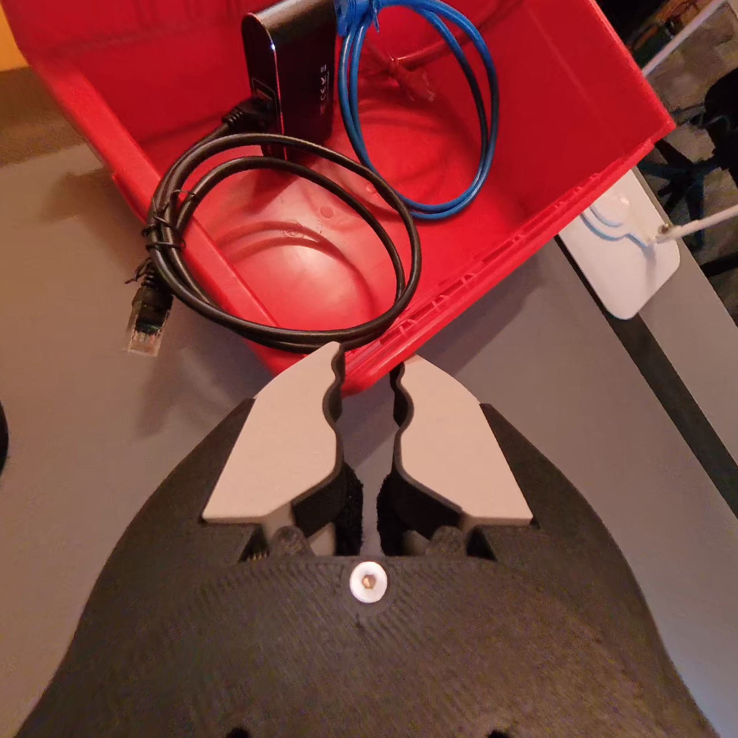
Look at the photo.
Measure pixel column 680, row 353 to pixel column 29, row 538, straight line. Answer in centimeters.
Just about 54.3 centimeters.

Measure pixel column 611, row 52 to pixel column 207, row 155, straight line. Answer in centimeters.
Just about 25.3 centimeters.

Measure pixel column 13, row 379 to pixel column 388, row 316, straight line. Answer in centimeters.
Just about 19.0 centimeters.

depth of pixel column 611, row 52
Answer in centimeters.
It's about 19.4 centimeters away.

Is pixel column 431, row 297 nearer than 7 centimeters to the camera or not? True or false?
False.

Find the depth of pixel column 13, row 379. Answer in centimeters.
It's 15.5 centimeters away.

